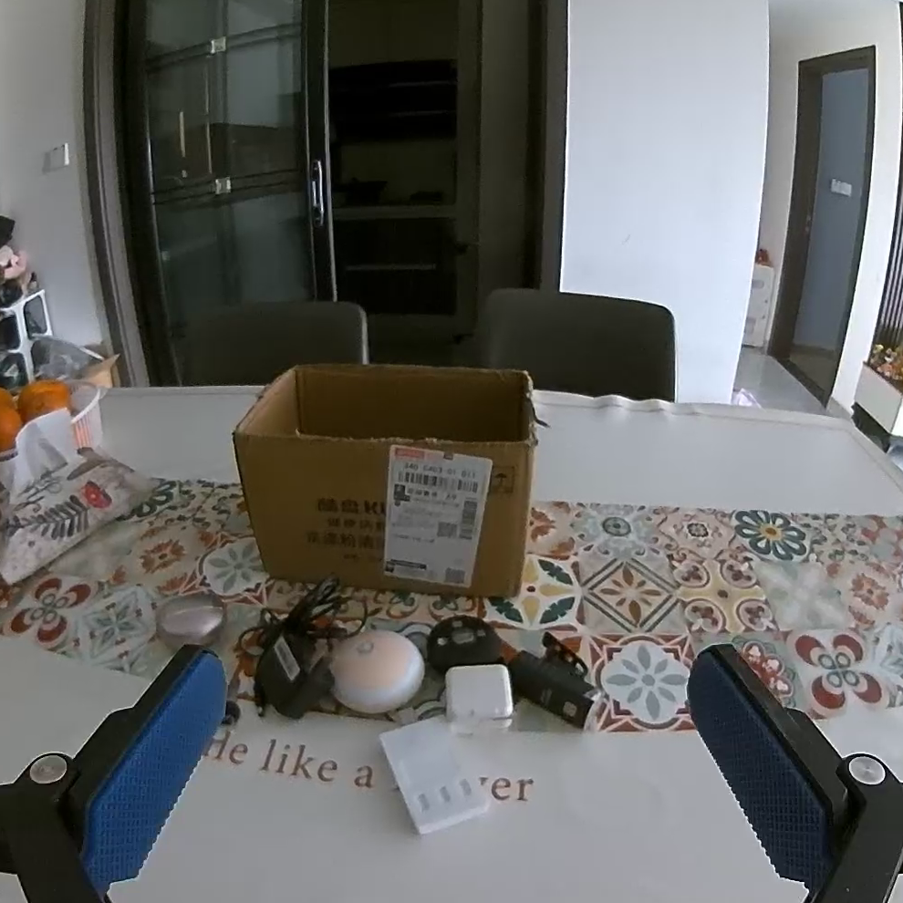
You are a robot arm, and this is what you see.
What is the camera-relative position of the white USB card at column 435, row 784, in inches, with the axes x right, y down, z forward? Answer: -0.5, 7.3, 12.5
